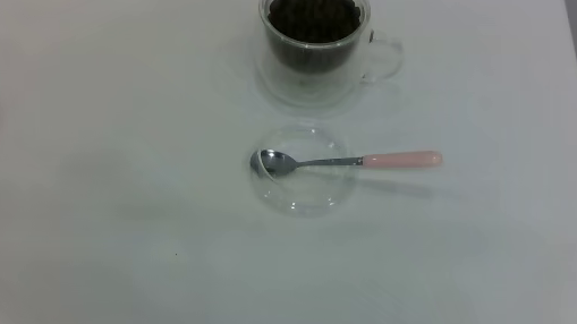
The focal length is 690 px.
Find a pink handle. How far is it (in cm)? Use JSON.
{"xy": [405, 160], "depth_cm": 52.7}
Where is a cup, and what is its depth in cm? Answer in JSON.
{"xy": [304, 73], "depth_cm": 57.2}
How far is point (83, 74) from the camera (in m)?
0.59
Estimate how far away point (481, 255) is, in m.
0.53
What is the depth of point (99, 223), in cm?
52.3
